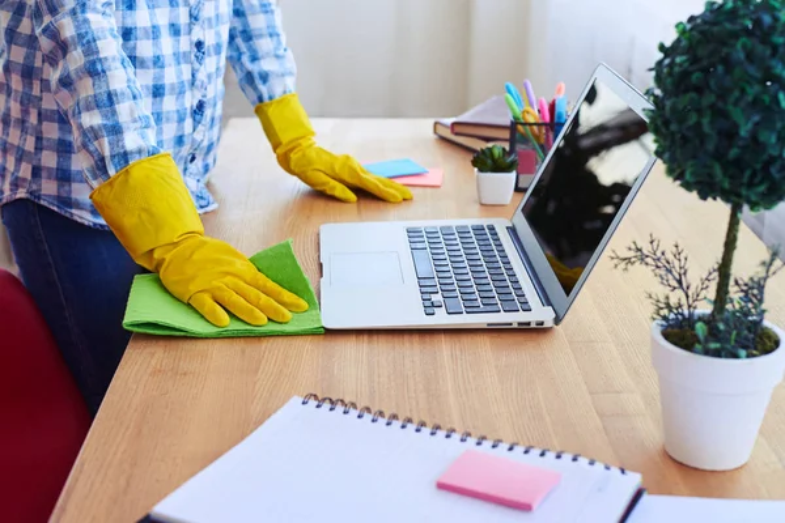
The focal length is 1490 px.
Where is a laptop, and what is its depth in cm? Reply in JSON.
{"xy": [497, 247], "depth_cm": 165.8}
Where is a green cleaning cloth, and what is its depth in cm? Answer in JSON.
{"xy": [194, 324], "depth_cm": 146.5}
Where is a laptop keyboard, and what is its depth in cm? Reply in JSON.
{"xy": [465, 271], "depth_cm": 158.3}
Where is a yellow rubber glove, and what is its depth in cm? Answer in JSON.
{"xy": [185, 246], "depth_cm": 156.1}
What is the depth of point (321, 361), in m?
1.407
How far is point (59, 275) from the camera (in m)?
1.771
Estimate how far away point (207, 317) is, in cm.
147.6
